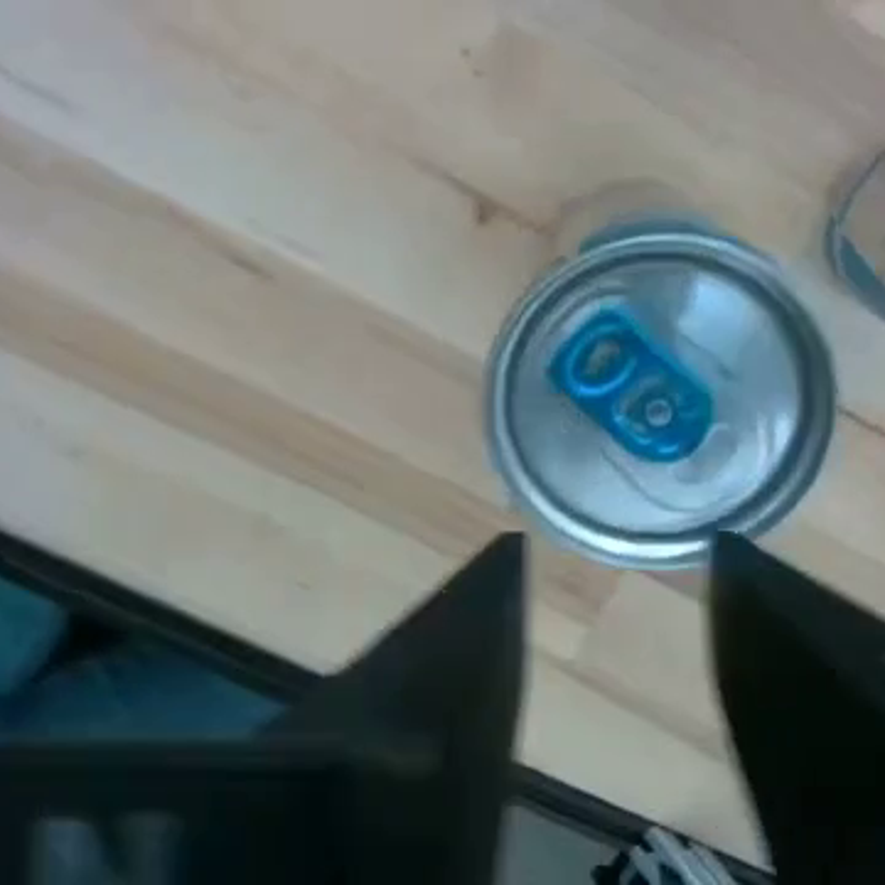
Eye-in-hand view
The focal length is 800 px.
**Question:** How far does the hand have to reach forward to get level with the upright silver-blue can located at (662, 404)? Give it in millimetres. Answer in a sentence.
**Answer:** The axial distance from the jaws to the upright silver-blue can located at (662, 404) is 15 mm.

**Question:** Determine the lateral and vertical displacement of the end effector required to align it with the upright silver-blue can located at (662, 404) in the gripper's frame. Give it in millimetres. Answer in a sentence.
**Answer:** The end effector points straight at the upright silver-blue can located at (662, 404) after shifting 5 mm to the right and 19 mm up.

